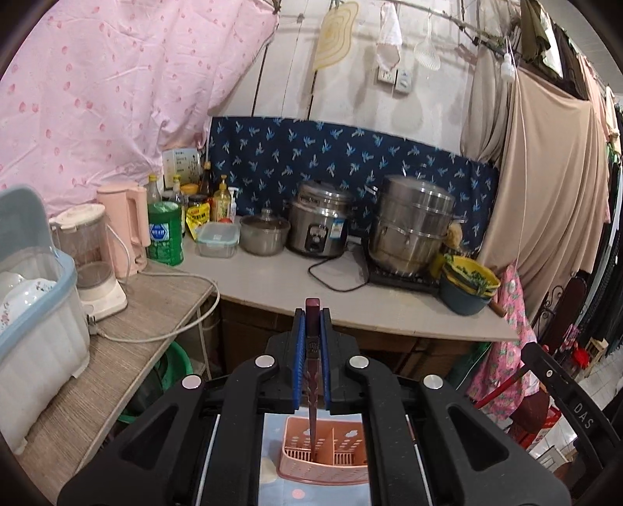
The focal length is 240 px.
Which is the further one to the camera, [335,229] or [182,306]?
[335,229]

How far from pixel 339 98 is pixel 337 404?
1.228 m

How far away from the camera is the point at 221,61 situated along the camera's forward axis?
747 millimetres

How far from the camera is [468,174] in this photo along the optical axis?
3.043 feet

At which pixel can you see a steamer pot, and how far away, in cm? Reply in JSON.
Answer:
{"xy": [412, 230], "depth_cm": 72.1}

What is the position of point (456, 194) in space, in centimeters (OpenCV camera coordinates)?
(69.6, -27.8, 97.9)

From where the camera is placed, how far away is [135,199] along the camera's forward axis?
0.459 meters

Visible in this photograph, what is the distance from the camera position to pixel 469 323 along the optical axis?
0.668 m

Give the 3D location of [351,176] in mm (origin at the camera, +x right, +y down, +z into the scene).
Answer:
(173, -342, 1027)

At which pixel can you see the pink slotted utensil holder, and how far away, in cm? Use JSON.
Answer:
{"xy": [325, 455], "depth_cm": 24.1}

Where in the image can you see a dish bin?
[35,335]

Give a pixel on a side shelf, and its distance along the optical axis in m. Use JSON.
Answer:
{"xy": [128, 335], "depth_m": 0.360}

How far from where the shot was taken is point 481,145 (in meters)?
0.895

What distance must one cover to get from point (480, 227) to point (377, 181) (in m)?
0.551

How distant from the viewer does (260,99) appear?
3.331 feet

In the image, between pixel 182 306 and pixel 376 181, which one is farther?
pixel 376 181

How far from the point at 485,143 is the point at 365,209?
737 mm

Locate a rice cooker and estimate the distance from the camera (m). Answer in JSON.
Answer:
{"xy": [319, 226], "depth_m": 0.842}

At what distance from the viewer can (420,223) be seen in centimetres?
70.9

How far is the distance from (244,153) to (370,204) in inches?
25.49

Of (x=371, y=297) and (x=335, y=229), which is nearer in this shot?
(x=371, y=297)

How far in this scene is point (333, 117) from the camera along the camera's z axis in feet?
3.376

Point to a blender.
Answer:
[87,261]
